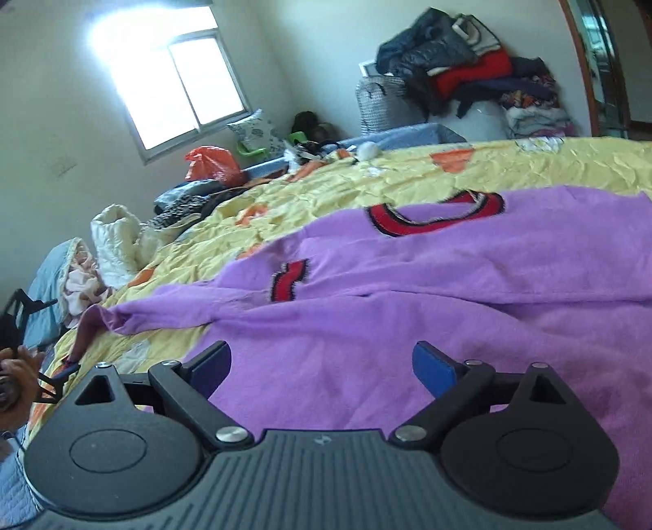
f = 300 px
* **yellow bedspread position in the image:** (530,167)
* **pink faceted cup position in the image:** not visible
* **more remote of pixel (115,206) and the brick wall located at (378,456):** brick wall not visible
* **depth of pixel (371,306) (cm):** 23
